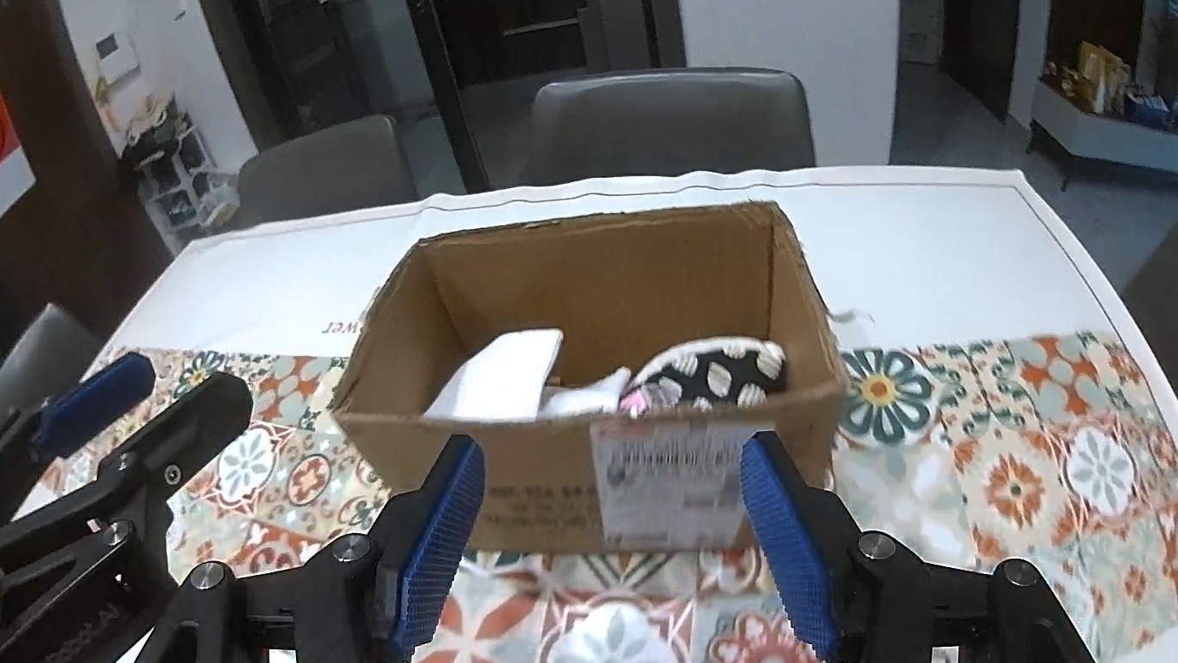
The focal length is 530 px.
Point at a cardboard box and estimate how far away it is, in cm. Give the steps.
Pixel: (629, 287)
Endpoints: (576, 218), (603, 550)
Span in pixels = √((603 - 576)² + (550 - 218)²) = 333 px
True span ≈ 19.3 cm
Depth = focal length · true span / span in pixels = 530 · 19.3 / 333 = 30.7 cm
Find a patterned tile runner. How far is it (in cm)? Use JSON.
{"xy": [1038, 449], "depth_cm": 27.7}
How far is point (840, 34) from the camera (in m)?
1.144
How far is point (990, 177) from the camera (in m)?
0.528
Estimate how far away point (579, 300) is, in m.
0.342
